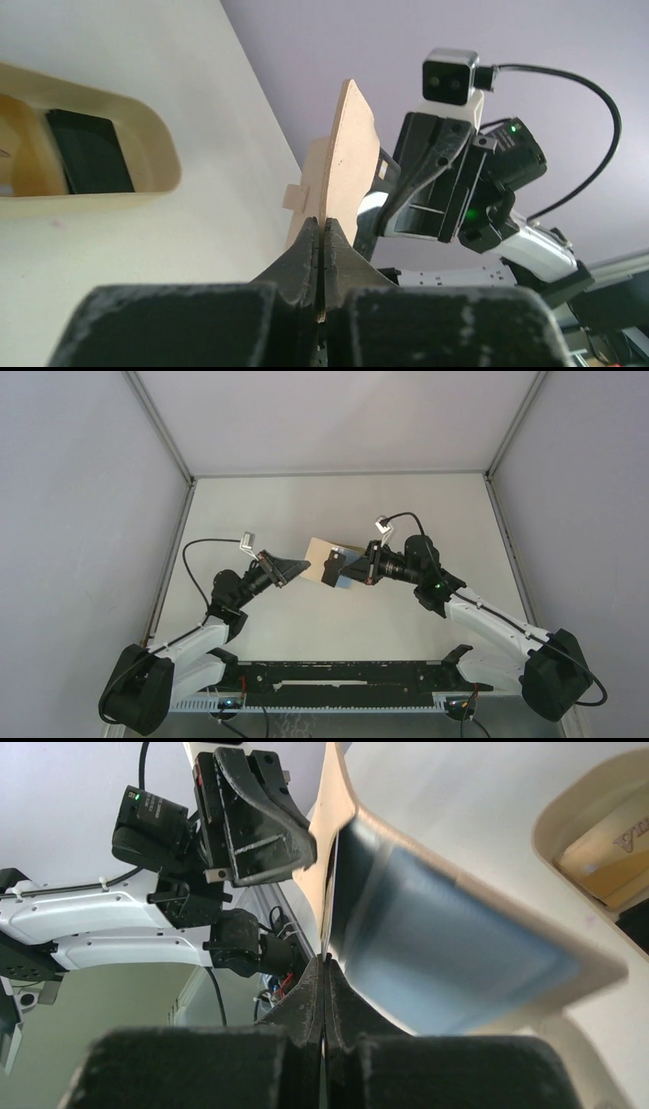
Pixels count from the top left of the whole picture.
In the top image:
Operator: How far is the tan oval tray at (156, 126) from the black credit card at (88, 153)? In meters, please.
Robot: 0.070
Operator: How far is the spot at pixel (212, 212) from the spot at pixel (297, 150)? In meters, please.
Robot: 0.424
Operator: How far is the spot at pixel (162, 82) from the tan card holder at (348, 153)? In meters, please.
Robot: 0.383
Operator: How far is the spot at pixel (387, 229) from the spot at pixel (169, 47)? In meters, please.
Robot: 0.449
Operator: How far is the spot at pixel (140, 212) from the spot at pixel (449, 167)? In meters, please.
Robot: 0.294
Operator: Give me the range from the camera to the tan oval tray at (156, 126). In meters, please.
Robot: 0.342
